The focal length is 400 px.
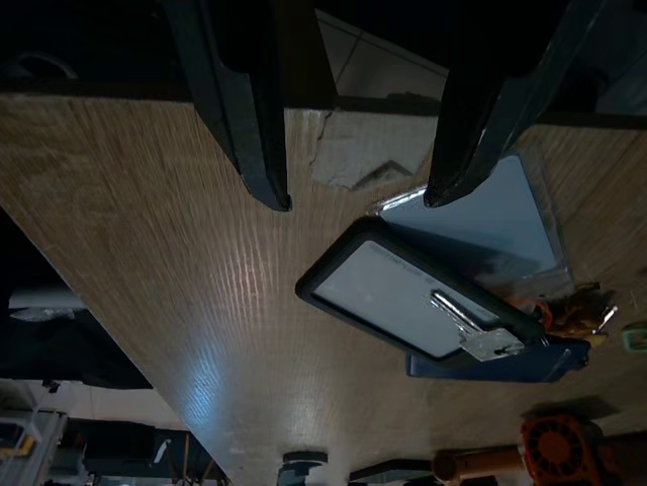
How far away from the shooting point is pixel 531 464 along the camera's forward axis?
0.422m

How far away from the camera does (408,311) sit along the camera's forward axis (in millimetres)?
212

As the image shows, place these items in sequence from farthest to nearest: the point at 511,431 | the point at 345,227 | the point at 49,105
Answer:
1. the point at 511,431
2. the point at 345,227
3. the point at 49,105

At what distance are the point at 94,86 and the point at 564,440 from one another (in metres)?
0.498

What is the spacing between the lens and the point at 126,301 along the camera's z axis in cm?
23.5

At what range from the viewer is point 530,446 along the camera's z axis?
0.433 metres

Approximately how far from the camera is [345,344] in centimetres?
28.9

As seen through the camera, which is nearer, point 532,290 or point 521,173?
point 521,173

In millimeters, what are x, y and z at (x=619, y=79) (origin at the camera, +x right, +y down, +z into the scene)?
(718, -416, 962)

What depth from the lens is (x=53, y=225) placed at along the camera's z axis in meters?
0.175

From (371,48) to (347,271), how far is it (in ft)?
2.686

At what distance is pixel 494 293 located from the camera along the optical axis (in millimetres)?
222

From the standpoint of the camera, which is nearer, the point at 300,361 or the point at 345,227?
the point at 345,227

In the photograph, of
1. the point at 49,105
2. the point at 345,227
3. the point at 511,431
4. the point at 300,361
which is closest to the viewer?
the point at 49,105

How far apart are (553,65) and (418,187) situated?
9.5cm

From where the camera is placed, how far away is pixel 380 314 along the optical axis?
22.2 cm

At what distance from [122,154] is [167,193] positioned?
2.3 cm

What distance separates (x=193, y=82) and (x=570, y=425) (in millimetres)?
486

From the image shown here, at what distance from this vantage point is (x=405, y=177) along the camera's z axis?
15.4cm

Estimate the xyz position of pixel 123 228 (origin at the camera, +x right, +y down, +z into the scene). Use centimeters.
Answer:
(-9.0, -1.0, 17.9)

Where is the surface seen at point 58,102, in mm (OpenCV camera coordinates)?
(-85, -47, 126)

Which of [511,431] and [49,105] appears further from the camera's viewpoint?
[511,431]
